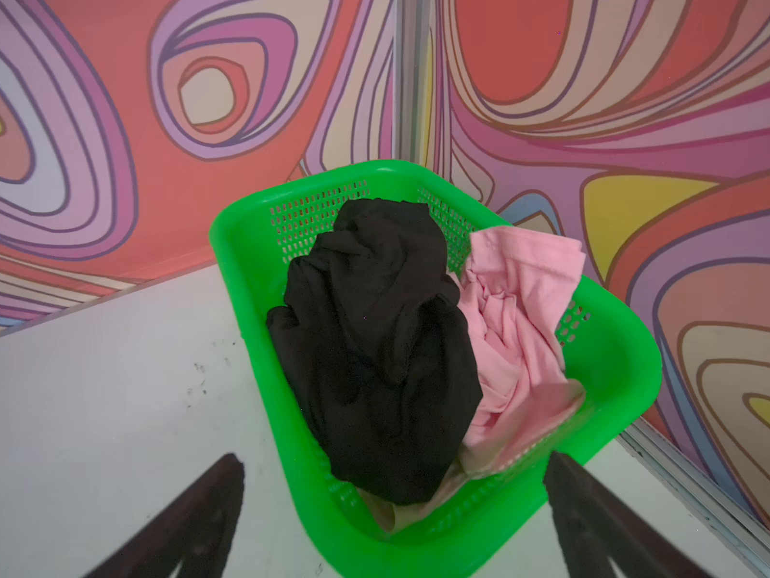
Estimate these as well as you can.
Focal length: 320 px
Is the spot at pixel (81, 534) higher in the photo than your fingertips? No.
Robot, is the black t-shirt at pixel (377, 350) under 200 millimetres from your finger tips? Yes
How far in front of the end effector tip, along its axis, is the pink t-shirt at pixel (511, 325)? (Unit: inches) Roughly 7.8 inches ahead of the tips.
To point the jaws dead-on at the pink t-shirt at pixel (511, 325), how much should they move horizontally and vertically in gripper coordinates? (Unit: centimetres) The in-plane displacement from the gripper axis to the pink t-shirt at pixel (511, 325) amounts to 11.8 centimetres right and 8.1 centimetres down.
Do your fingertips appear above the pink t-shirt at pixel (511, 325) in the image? No.
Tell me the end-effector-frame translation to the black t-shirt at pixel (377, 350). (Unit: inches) The gripper should go 0.3 inches left, 2.6 inches down and 5.6 inches forward.
